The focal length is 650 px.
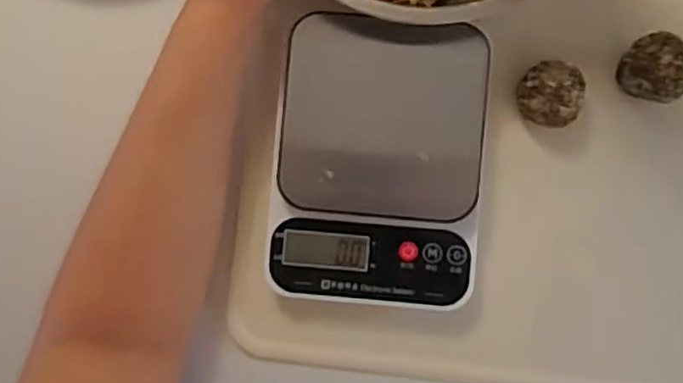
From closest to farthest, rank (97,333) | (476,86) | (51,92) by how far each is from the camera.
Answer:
(97,333)
(476,86)
(51,92)

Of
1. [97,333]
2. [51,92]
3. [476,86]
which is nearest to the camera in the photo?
[97,333]

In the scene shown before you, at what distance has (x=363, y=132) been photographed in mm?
400

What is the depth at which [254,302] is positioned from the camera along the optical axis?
0.437 m

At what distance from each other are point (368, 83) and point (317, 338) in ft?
0.563

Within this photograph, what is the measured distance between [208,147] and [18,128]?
262mm

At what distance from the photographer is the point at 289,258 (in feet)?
1.355

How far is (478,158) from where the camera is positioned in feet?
1.298

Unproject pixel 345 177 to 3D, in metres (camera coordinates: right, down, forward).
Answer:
(0.002, -0.009, 0.399)

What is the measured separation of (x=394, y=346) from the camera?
437mm

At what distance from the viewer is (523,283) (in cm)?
42.8

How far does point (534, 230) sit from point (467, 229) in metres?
0.050

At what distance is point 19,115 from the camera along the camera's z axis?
54.5 cm

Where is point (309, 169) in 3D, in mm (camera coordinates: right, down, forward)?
(-20, -13, 397)

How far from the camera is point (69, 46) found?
1.819 ft

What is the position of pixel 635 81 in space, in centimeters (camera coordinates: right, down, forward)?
(17.9, -6.7, 40.4)

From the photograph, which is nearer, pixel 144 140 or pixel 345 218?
pixel 144 140

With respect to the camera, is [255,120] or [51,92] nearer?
[255,120]

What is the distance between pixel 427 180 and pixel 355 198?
4.5 centimetres

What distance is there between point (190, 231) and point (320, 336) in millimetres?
118

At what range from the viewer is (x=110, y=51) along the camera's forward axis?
1.884 ft

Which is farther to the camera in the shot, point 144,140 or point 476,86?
point 476,86

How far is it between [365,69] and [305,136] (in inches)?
2.17
